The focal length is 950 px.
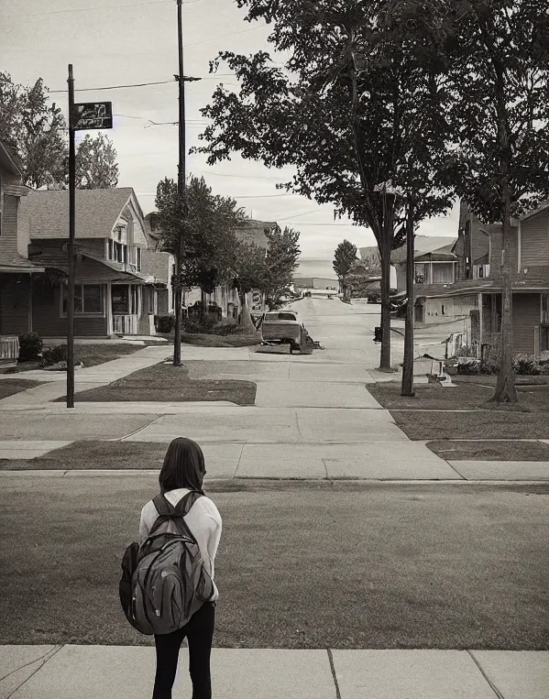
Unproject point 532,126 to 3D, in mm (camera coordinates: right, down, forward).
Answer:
(4844, -4189, 17953)

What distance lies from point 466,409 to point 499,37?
7.29 m

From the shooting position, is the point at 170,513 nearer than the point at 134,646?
Yes

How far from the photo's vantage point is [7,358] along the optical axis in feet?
93.6

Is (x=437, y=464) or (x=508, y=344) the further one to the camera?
(x=508, y=344)

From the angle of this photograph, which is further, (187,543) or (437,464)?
(437,464)

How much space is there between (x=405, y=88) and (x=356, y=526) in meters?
18.4

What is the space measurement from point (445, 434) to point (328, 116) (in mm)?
14366

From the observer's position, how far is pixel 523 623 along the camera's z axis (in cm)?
610

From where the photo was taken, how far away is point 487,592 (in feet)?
22.2

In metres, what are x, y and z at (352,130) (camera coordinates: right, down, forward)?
(2.26, -6.36, 27.64)

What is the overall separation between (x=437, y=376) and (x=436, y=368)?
712mm

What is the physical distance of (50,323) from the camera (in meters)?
39.2

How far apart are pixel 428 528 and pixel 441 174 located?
12.0 m

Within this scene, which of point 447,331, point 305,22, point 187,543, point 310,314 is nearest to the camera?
point 187,543

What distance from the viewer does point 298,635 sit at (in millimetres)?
5898

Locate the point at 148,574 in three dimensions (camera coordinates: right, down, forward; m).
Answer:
(-0.54, 0.96, 4.03)

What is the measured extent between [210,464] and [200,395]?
8.74 metres

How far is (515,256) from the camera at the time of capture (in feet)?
115

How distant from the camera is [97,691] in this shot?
4946 millimetres

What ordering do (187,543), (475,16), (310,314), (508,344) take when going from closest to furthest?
(187,543)
(475,16)
(508,344)
(310,314)

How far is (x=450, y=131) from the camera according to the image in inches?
762

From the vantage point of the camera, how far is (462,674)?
5.22 meters
